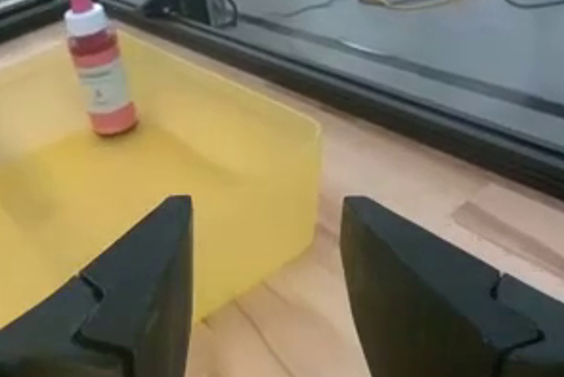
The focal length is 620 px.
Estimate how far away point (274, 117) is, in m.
0.334
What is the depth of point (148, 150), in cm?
44.3
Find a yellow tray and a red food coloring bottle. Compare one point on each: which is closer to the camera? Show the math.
Yellow tray: pixel (253, 215), depth: about 28.2 cm
Red food coloring bottle: pixel (96, 64), depth: about 43.7 cm
Depths: 28.2 < 43.7
Answer: yellow tray
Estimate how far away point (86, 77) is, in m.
0.443
